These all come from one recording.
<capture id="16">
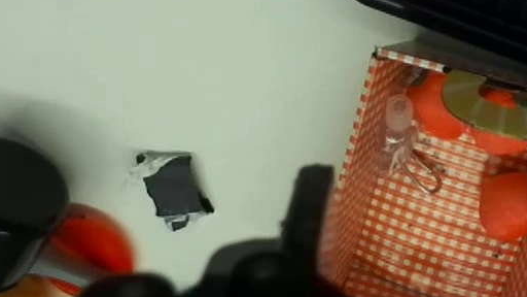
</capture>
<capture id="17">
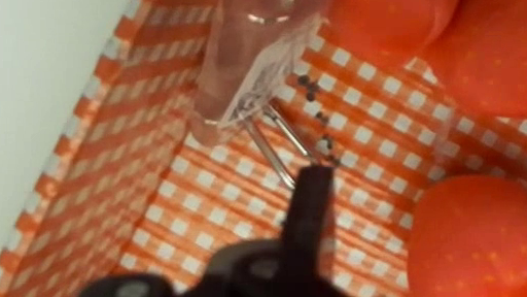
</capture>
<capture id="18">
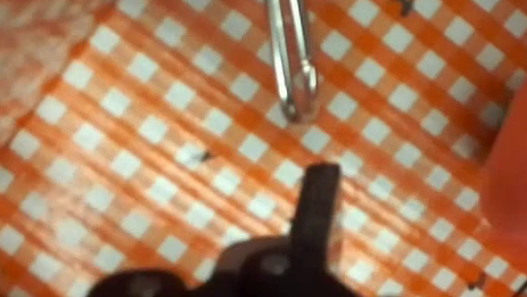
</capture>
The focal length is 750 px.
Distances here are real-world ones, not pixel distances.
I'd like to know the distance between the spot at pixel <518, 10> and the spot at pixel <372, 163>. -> 5cm
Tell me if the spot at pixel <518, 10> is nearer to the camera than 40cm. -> yes
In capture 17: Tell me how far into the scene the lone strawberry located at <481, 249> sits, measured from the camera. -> 23cm
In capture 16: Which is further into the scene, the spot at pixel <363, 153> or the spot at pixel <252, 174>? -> the spot at pixel <252, 174>
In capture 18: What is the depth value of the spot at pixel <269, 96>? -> 18cm
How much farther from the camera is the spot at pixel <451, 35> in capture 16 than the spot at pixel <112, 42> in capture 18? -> 36cm
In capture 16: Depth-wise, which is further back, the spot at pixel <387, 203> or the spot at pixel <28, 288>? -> the spot at pixel <28, 288>
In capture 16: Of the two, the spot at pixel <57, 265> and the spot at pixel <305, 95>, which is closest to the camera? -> the spot at pixel <305, 95>
